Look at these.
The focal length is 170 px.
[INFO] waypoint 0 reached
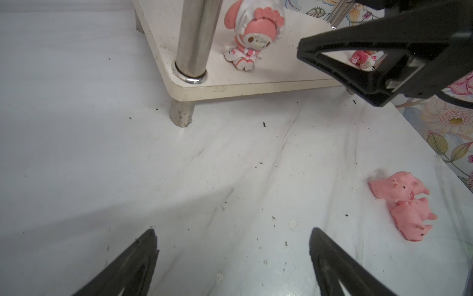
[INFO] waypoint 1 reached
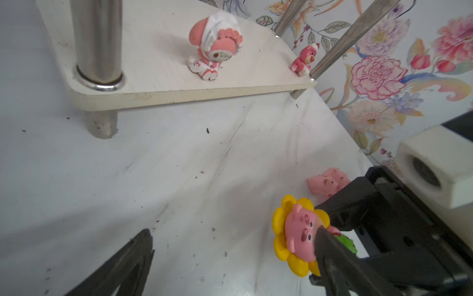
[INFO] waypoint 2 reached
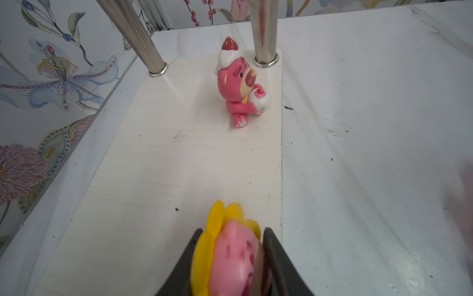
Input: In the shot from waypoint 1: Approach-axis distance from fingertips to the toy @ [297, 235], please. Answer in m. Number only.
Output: 0.023
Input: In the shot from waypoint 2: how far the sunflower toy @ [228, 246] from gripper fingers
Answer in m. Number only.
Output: 0.021
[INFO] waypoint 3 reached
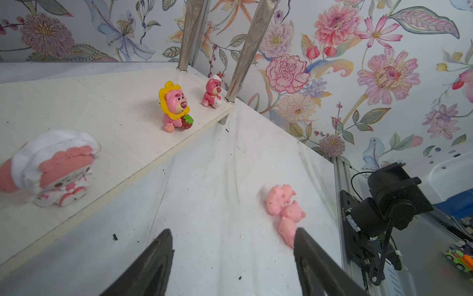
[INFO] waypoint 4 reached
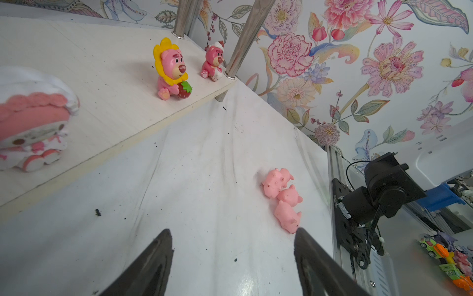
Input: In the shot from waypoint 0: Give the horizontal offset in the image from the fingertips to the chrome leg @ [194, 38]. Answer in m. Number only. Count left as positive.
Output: 0.026
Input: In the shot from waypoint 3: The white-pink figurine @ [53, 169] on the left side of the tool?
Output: yes
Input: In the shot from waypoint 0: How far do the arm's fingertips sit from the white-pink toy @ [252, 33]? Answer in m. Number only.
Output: 0.149
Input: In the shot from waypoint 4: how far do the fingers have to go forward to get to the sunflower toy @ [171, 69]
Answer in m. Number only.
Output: 0.165
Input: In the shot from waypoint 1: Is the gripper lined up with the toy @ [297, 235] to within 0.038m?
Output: no
